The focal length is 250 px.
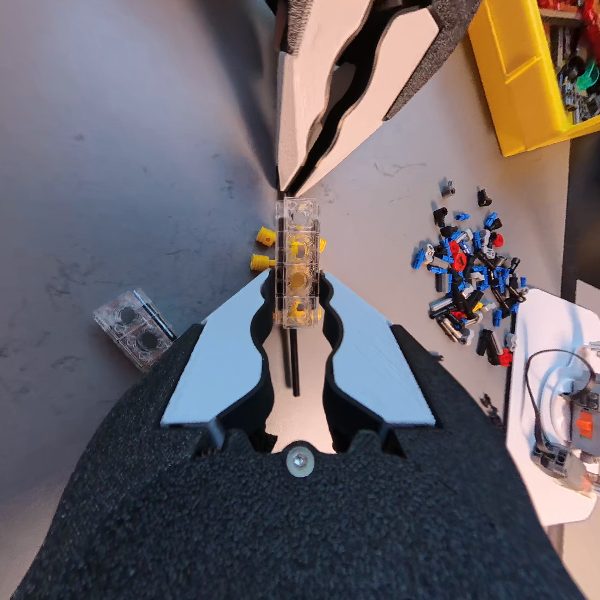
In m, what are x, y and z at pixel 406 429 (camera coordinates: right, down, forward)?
(0.026, 0.032, 0.062)

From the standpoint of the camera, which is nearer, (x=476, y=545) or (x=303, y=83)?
(x=476, y=545)

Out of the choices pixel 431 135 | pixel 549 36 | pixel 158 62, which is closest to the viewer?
pixel 158 62

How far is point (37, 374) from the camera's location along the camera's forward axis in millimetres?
119

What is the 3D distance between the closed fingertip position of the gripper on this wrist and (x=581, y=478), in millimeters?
318

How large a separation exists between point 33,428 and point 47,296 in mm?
62

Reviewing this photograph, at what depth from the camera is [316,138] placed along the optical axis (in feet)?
0.543

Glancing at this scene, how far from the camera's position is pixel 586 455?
242mm

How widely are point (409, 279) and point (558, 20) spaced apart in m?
0.354

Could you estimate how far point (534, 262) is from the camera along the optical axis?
10.52 inches

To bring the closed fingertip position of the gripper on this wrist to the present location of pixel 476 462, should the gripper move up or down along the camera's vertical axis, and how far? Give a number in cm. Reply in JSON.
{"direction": "down", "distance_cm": 5.0}

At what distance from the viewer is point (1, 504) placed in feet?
0.367

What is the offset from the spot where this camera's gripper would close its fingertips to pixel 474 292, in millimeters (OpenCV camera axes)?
(153, 8, 69)

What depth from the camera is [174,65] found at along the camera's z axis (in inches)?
5.76

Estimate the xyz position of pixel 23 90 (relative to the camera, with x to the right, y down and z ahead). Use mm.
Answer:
(-133, -101, 121)

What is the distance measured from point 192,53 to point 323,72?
92 millimetres

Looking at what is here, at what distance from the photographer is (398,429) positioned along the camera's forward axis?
0.204ft

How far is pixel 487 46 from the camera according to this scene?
0.228 meters

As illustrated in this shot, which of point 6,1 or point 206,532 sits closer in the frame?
point 206,532

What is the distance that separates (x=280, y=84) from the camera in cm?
12.3

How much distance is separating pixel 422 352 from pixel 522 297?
23.3 centimetres

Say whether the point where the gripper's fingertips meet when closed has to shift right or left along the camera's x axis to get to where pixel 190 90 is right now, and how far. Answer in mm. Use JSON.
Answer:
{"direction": "left", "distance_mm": 65}

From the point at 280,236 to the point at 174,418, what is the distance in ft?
0.329

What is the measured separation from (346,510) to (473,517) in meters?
0.022

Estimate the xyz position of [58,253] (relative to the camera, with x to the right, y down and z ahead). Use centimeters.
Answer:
(-11.8, -2.3, 12.3)

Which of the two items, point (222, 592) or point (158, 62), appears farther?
point (158, 62)

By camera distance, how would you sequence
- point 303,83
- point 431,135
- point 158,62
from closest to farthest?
point 303,83
point 158,62
point 431,135
